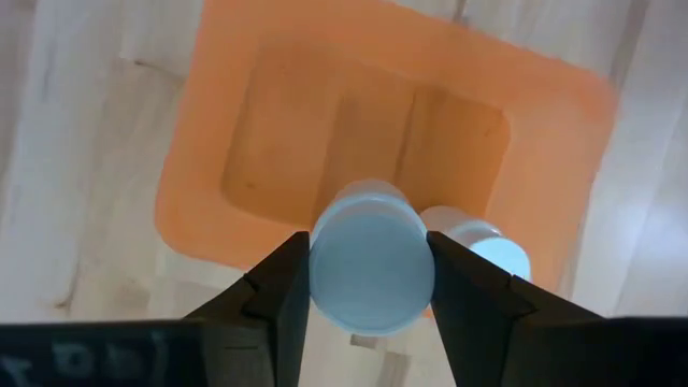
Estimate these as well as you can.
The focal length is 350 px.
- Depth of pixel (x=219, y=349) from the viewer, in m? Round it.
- around 0.05 meters
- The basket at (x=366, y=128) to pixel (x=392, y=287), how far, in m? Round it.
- around 0.13 meters
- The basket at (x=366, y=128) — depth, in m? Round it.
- around 0.22 meters
